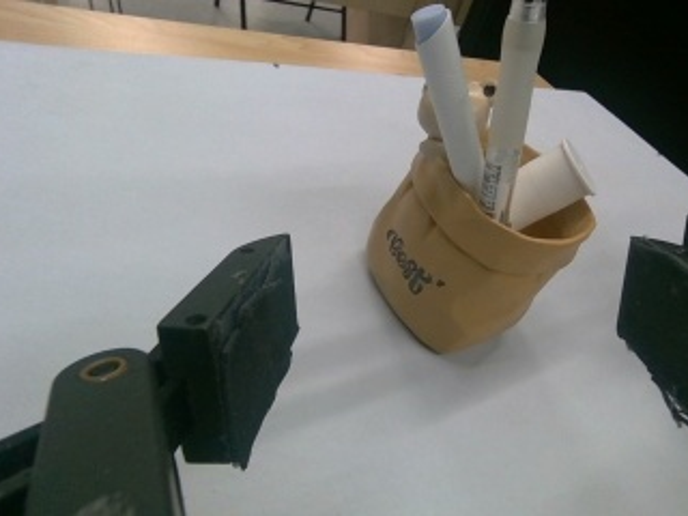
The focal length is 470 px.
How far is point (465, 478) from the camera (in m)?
0.177
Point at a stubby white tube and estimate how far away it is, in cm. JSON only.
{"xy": [456, 102], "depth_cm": 15.0}
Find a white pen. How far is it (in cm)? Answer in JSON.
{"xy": [525, 22], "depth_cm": 12.8}
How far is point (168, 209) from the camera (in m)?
0.219
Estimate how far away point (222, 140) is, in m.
0.270
